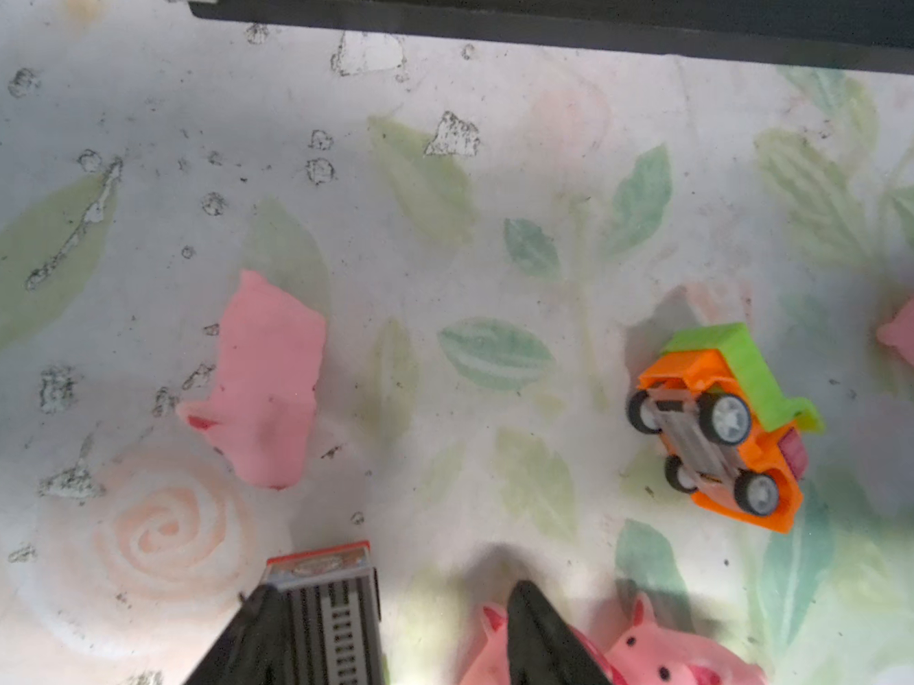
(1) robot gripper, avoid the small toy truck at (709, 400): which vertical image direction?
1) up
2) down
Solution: 2
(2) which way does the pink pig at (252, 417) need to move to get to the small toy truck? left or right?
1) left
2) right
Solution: 2
